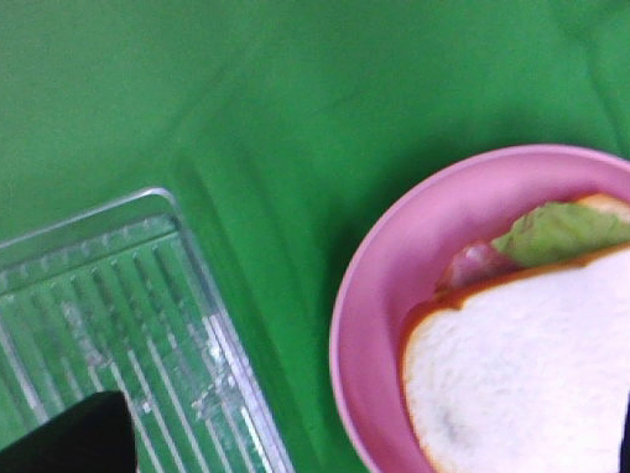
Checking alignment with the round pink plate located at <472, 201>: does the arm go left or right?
right
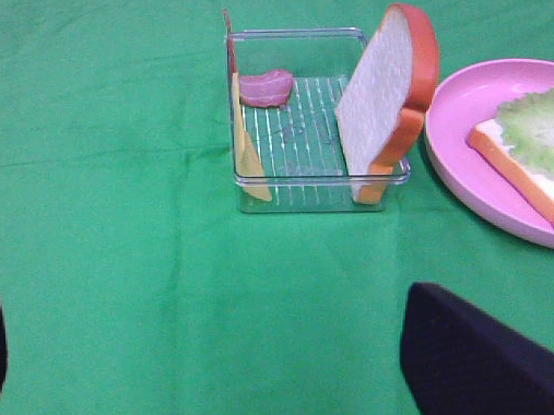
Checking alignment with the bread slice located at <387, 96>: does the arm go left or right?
right
